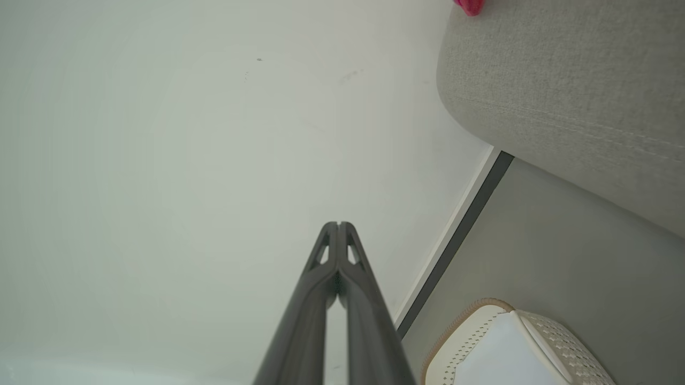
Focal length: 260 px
Q1. Of the two, point 482,313 and point 133,330, which is closest to the camera?
A1. Point 482,313

Q2. Tell me how far into the scene point 121,361 sits, measured from the camera.
A2. 0.806 meters

Q3. From this vantage point, how far off is point 562,267?
A3. 0.458 meters

Q4. Point 297,253 is how far from the camera?
A4. 0.681 meters

